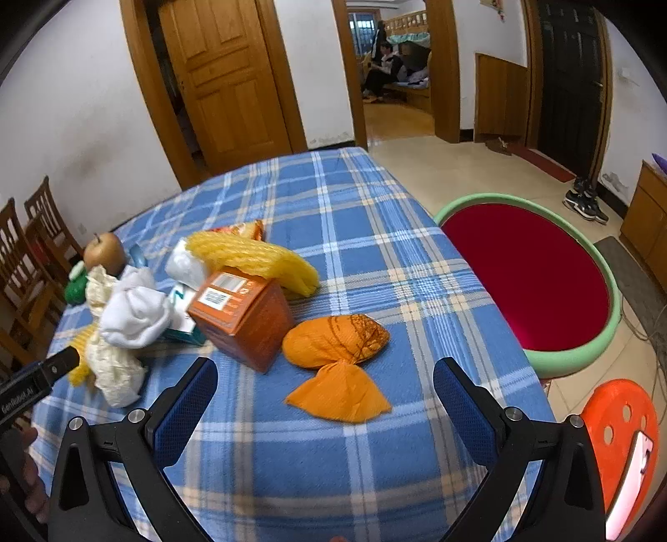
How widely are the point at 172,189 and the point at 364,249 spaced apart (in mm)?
1933

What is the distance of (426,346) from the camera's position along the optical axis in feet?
0.501

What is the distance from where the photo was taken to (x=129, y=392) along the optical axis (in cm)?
13.7

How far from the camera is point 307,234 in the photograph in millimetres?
249

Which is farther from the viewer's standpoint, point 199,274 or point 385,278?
point 385,278

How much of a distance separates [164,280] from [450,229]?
1.110 feet

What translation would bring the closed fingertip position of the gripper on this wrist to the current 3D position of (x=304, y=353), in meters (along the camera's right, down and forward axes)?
(-0.014, 0.002, 0.013)

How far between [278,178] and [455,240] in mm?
259

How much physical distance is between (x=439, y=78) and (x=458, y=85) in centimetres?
22.8

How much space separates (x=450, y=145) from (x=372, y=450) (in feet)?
7.609

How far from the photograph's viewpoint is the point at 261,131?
1.691 metres

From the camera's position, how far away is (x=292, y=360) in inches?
5.77

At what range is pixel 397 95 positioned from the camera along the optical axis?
130.21 inches

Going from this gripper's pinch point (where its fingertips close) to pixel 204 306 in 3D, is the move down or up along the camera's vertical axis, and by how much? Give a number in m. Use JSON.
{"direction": "up", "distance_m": 0.024}

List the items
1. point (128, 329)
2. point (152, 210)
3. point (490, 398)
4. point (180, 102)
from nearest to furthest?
point (490, 398), point (128, 329), point (152, 210), point (180, 102)

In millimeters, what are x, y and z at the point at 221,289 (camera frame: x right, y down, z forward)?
(-62, 2, 142)

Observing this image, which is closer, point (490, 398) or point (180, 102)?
point (490, 398)

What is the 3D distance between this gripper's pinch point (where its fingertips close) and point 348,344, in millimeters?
15

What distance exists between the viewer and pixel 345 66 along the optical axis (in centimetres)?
125.1

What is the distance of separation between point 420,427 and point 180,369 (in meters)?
0.169

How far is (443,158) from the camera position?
5.236 feet

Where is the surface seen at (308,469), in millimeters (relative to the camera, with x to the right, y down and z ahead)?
(-11, 100, 114)

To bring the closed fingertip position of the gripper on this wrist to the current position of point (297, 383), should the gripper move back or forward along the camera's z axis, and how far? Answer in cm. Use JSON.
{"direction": "forward", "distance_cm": 2.2}

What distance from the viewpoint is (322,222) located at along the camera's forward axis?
10.20 inches

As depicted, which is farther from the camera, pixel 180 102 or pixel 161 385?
pixel 180 102

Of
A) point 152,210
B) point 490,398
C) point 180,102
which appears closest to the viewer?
point 490,398

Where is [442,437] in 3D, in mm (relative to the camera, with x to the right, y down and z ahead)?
(63, 83, 113)
